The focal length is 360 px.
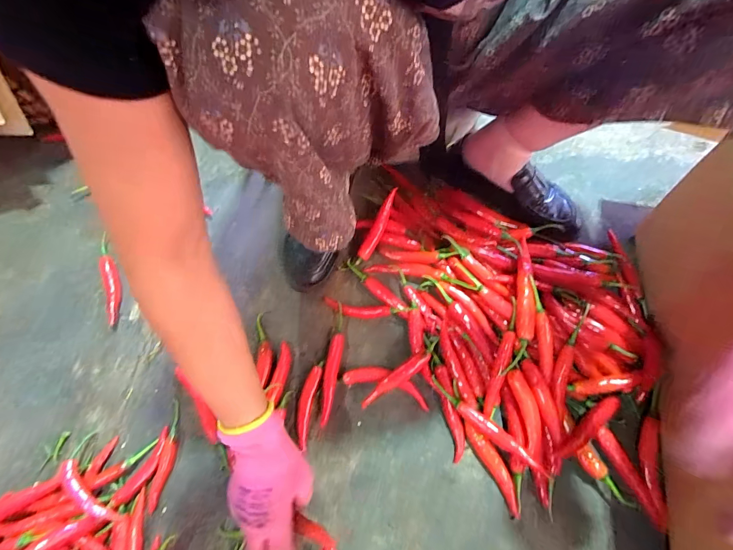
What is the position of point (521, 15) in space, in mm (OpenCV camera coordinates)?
(145, -244, 340)

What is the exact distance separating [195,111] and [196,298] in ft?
0.54

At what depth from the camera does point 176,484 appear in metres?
0.48

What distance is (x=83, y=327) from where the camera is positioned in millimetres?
570

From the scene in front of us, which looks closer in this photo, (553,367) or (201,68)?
(201,68)

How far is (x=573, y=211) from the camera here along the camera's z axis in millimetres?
579

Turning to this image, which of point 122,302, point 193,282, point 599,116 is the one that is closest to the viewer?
point 193,282

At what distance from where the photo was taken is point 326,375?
509 mm

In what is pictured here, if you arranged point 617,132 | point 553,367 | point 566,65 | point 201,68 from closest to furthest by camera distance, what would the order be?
1. point 201,68
2. point 566,65
3. point 553,367
4. point 617,132

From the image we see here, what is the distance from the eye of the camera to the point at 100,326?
0.57 m

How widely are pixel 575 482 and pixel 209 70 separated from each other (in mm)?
573

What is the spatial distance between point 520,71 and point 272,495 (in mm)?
508

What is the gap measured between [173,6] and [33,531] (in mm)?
598

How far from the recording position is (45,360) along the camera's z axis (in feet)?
1.81

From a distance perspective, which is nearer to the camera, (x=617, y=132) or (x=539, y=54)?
(x=539, y=54)

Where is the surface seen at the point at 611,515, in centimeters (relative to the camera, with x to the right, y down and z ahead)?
(30.7, 30.1, 45.4)

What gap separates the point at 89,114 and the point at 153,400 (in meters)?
0.45

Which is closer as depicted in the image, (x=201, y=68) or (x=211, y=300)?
(x=201, y=68)

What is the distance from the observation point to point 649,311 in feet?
1.67

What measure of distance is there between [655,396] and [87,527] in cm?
73.2

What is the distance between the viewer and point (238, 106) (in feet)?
0.62

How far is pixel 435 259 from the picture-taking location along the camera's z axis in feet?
1.80

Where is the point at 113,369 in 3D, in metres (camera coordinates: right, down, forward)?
(-0.381, 0.142, 0.546)
